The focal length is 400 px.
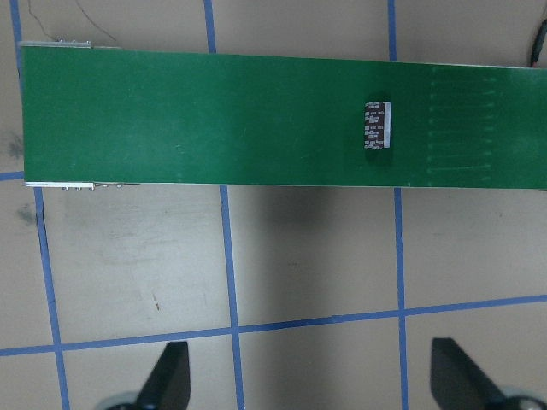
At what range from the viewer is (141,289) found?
0.54 metres

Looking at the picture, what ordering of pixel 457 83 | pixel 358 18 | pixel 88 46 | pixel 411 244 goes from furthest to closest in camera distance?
pixel 411 244 → pixel 358 18 → pixel 457 83 → pixel 88 46

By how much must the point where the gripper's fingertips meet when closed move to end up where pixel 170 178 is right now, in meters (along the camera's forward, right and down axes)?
(0.299, -0.136, -0.088)

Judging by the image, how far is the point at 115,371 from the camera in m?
0.55

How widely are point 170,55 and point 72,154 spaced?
0.16 metres

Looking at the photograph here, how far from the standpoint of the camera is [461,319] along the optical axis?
584mm

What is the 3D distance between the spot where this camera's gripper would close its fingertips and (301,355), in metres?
0.44

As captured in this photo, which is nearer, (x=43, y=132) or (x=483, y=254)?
(x=43, y=132)

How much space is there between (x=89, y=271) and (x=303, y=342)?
313 mm

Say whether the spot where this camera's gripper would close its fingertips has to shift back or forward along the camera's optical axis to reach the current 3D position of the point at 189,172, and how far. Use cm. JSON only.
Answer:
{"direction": "forward", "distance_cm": 30.0}

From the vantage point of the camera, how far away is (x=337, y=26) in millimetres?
531

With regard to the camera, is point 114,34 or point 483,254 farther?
point 483,254

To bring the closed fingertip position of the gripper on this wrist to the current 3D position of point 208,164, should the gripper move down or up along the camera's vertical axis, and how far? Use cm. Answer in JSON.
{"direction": "up", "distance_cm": 10.5}

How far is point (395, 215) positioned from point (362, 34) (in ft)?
0.83

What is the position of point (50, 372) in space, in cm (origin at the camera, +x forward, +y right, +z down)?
(54.1, -31.1, 23.2)

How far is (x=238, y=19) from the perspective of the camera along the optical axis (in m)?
0.52

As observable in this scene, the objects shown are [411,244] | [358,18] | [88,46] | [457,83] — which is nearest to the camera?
[88,46]

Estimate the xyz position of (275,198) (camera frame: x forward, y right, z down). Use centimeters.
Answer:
(54.5, -0.2, -0.8)

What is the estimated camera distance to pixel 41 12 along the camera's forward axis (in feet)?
1.64

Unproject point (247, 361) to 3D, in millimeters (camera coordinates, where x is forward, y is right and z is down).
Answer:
(562, -42, 224)

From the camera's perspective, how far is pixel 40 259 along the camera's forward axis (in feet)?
1.73

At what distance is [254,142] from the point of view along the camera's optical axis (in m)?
0.47

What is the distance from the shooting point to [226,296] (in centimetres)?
55.2

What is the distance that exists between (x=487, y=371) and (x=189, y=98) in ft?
1.90

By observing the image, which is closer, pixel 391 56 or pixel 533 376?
pixel 391 56

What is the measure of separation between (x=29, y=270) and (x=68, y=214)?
92 mm

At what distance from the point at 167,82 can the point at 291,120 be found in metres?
0.15
